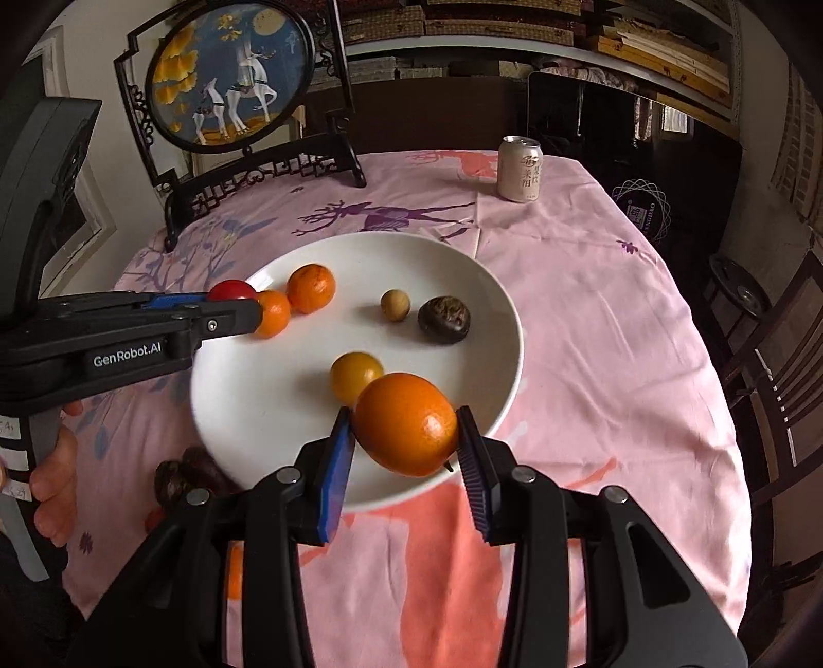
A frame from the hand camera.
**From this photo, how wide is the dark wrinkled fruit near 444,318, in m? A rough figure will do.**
0.04 m

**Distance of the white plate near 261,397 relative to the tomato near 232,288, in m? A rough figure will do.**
0.10 m

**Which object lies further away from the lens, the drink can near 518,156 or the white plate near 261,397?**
the drink can

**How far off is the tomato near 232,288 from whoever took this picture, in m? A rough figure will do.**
0.16 m

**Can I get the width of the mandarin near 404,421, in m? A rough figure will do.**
0.04 m

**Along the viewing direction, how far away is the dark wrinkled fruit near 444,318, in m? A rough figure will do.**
0.23 m

